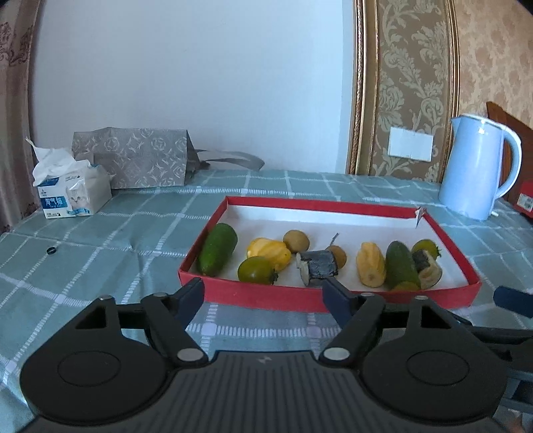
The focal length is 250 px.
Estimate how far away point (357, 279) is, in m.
0.254
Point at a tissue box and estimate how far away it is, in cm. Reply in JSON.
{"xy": [78, 193], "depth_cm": 34.2}
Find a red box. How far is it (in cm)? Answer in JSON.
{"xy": [223, 290], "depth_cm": 20.7}
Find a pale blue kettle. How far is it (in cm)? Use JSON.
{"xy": [470, 191], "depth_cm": 41.3}
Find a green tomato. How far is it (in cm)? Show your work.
Pixel: (256, 269)
Opposite edges: (238, 267), (274, 271)
Size in the image = sqrt((274 - 238)**2 + (271 - 267)**2) = 36 px
Real size ~ 3.3 cm
Depth = focal length * real size / size in the image = 250 * 3.3 / 36 = 22.9 cm
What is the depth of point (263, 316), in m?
0.210
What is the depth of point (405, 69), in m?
0.557
